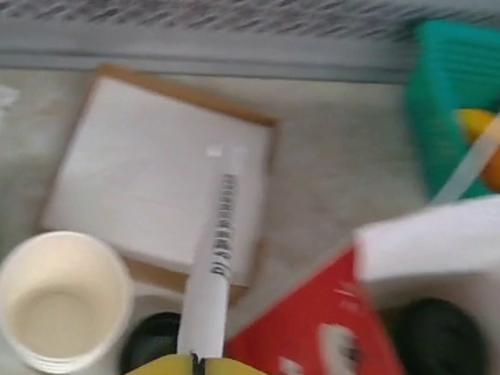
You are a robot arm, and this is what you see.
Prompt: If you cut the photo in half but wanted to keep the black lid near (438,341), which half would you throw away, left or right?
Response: Left.

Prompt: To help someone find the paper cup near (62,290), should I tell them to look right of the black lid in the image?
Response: No.

